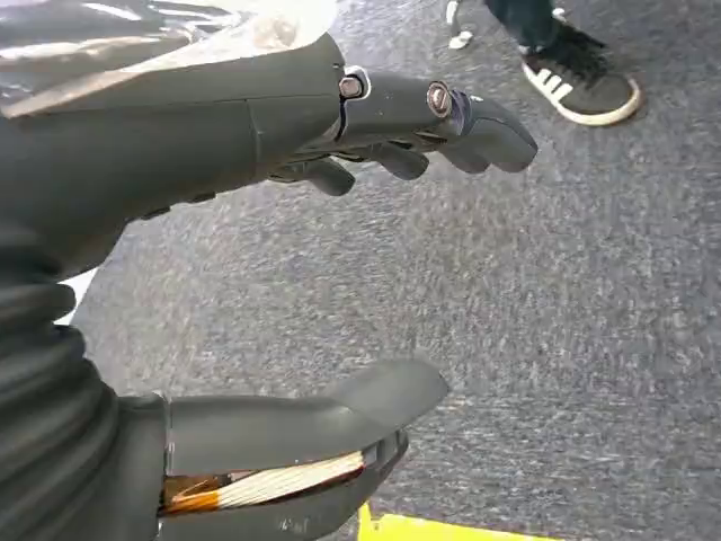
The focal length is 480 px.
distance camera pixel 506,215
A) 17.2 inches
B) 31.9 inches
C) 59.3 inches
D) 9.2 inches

B

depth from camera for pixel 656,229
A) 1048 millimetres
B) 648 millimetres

B

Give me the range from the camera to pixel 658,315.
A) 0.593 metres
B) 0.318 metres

A

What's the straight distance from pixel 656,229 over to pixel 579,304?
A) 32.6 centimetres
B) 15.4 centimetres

B

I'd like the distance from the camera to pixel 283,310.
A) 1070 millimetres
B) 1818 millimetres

A

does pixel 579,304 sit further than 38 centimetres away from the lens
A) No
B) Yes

B

